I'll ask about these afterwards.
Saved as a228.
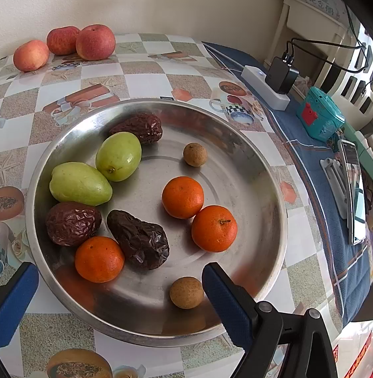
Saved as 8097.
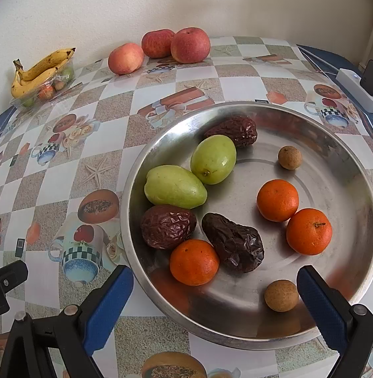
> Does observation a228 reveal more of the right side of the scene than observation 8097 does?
Yes
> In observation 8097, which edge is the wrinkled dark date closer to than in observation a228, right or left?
Right
